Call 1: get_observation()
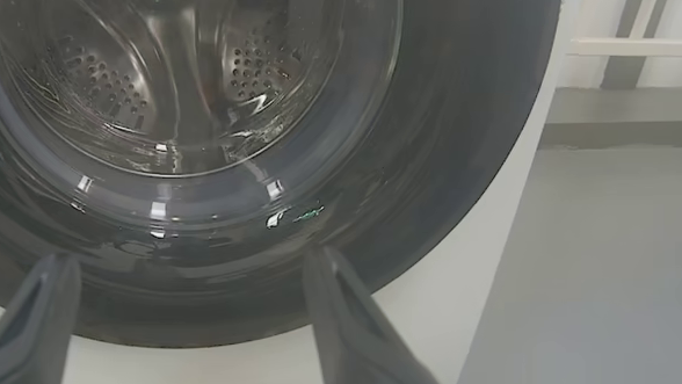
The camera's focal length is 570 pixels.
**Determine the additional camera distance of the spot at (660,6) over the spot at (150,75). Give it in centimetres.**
102.4

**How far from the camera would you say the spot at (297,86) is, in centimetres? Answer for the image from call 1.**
45.9

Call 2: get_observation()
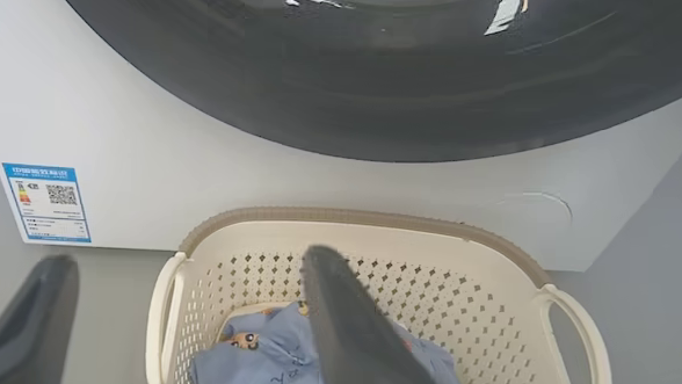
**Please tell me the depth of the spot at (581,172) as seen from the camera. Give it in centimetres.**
52.7

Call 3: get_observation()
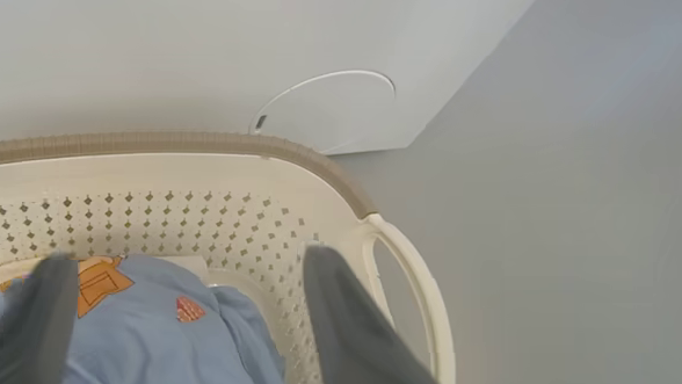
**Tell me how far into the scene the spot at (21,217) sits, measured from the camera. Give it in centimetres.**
29.9

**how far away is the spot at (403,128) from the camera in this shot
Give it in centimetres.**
47.2

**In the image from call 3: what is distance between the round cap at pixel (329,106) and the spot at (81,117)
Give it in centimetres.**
16.7

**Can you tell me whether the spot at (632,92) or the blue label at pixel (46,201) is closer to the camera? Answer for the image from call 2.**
spot at (632,92)

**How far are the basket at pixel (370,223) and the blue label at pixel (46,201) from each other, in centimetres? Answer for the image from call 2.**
28.9

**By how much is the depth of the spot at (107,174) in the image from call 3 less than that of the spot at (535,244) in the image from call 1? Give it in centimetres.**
78.4

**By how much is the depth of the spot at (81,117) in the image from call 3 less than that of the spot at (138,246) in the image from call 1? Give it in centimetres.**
10.5

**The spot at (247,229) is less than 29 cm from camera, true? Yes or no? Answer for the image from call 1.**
No.

